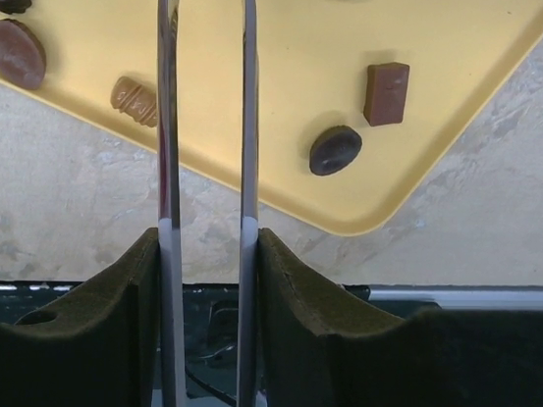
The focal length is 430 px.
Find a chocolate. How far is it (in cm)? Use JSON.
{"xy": [14, 45], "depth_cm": 21.6}
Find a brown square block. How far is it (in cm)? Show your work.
Pixel: (387, 75)
Edges: (383, 124), (389, 63)
Span in the image = sqrt((389 - 383)^2 + (124 - 63)^2) = 61 px
True span ≈ 3.6 cm
Distance from the camera = focal length * true span / span in the image = 430 * 3.6 / 61 = 25.4 cm
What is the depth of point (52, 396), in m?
0.051
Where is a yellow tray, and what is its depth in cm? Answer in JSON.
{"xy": [461, 30], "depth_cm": 25.5}
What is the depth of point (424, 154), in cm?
29.2
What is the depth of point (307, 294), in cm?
8.7
